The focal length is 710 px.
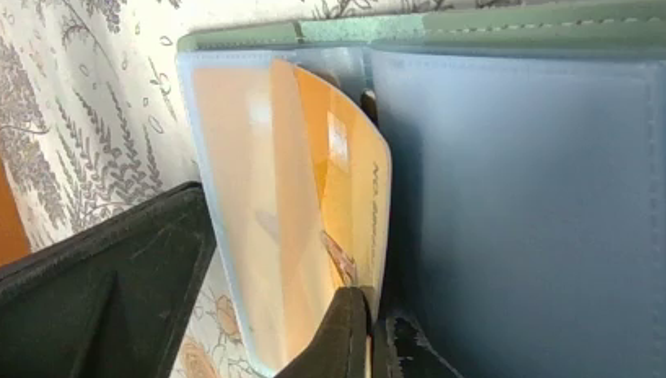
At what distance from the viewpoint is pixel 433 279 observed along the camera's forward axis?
12.5cm

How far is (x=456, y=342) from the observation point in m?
0.123

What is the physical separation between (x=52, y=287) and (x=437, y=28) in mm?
129

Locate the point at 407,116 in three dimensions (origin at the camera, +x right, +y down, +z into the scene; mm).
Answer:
(13, -12, 118)

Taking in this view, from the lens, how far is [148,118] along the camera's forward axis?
0.236 m

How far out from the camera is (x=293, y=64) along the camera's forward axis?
149 millimetres

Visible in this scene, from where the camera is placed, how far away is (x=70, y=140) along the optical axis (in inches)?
12.64

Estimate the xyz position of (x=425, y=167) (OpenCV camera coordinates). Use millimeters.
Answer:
(16, -4, 118)

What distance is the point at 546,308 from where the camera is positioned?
0.338 ft

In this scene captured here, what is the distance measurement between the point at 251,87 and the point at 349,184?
4.1 cm

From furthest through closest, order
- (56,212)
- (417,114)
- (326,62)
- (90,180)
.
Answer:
1. (56,212)
2. (90,180)
3. (326,62)
4. (417,114)

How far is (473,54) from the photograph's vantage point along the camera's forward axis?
103 millimetres

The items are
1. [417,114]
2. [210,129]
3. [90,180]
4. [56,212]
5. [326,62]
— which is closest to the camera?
[417,114]

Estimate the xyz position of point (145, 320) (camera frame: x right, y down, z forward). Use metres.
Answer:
(-0.052, 0.036, 0.197)

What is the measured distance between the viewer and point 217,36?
181 millimetres

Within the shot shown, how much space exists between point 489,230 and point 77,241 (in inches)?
5.06

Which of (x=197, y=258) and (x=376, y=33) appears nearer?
(x=376, y=33)

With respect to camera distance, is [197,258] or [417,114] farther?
[197,258]

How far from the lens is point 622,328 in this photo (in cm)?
9.3

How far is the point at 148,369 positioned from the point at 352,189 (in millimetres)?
97

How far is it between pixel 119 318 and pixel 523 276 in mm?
127

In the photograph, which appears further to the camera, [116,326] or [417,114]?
[116,326]

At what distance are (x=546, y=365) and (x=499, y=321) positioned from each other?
10 mm
